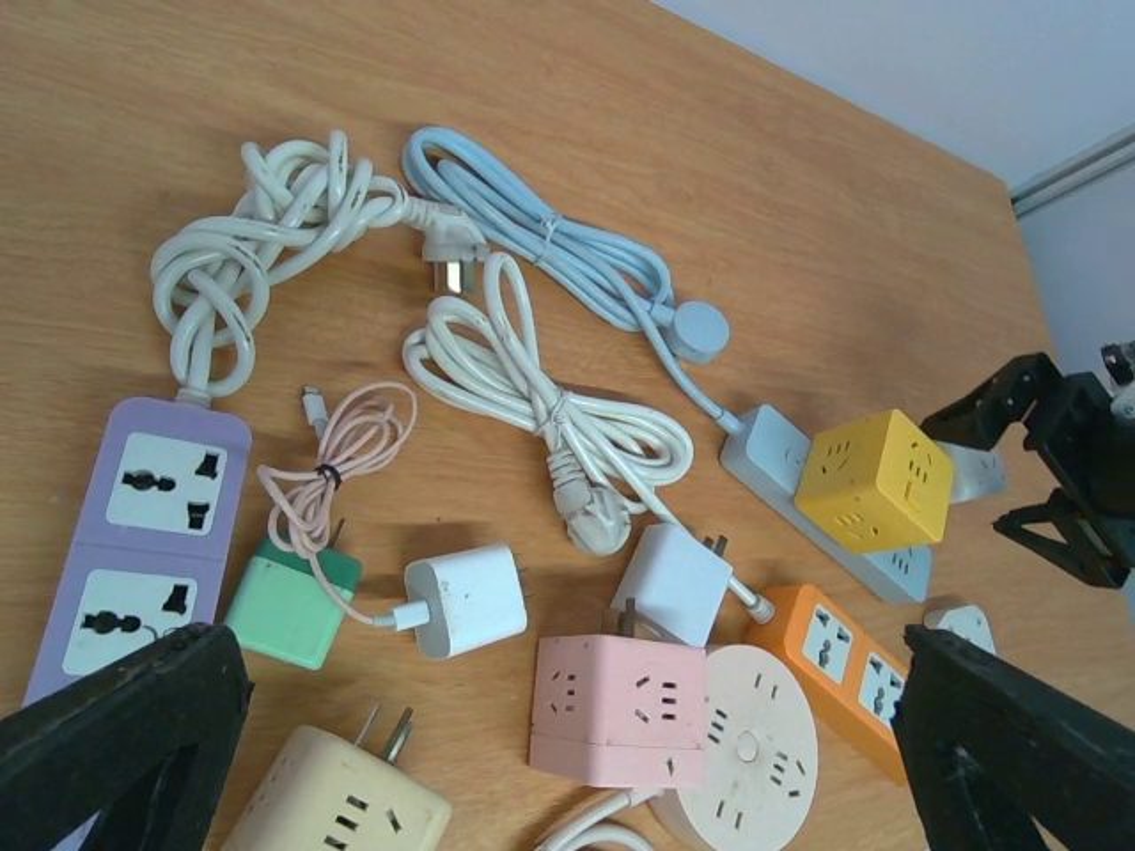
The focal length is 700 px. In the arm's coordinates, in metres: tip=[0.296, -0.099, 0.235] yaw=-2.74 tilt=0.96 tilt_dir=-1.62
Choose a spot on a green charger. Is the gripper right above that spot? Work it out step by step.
Green charger: at (281, 616)
Going straight down, the gripper lands at: (271, 680)
Gap right in the image ≈ -0.005 m
Gap up in the image ≈ 0.023 m
Image right, in the arm's axes = (cos(yaw), sin(yaw)) = (cos(-2.74), sin(-2.74)) = (-0.920, -0.391)
Image up, in the arm's axes = (-sin(yaw), cos(yaw)) = (0.391, -0.920)
Move = gap right * image right + gap up * image up = -0.005 * (-0.920, -0.391) + 0.023 * (0.391, -0.920) = (0.014, -0.019) m
Goal = tip + move = (0.296, -0.099) + (0.014, -0.019) = (0.310, -0.118) m
Length of the move = sqrt(0.014^2 + (-0.019)^2) = 0.024 m
Lined up (within 0.02 m)? 0.024 >= 0.02, so no
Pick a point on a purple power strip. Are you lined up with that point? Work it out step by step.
Purple power strip: at (144, 571)
Going straight down, the gripper lands at: (271, 680)
Gap right in the image ≈ -0.053 m
Gap up in the image ≈ 0.034 m
Image right, in the arm's axes = (cos(yaw), sin(yaw)) = (cos(-2.74), sin(-2.74)) = (-0.920, -0.391)
Image up, in the arm's axes = (-sin(yaw), cos(yaw)) = (0.391, -0.920)
Move = gap right * image right + gap up * image up = -0.053 * (-0.920, -0.391) + 0.034 * (0.391, -0.920) = (0.062, -0.011) m
Goal = tip + move = (0.296, -0.099) + (0.062, -0.011) = (0.358, -0.110) m
Length of the move = sqrt(0.062^2 + (-0.011)^2) = 0.063 m
Lined up (within 0.02 m)? 0.063 >= 0.02, so no
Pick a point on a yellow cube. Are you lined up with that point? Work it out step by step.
Yellow cube: at (876, 479)
Going straight down, the gripper lands at: (271, 680)
Gap right in the image ≈ 0.276 m
Gap up in the image ≈ 0.105 m
Image right, in the arm's axes = (cos(yaw), sin(yaw)) = (cos(-2.74), sin(-2.74)) = (-0.920, -0.391)
Image up, in the arm's axes = (-sin(yaw), cos(yaw)) = (0.391, -0.920)
Move = gap right * image right + gap up * image up = 0.276 * (-0.920, -0.391) + 0.105 * (0.391, -0.920) = (-0.213, -0.205) m
Goal = tip + move = (0.296, -0.099) + (-0.213, -0.205) = (0.083, -0.304) m
Length of the move = sqrt((-0.213)^2 + (-0.205)^2) = 0.296 m
Lined up (within 0.02 m)? 0.296 >= 0.02, so no
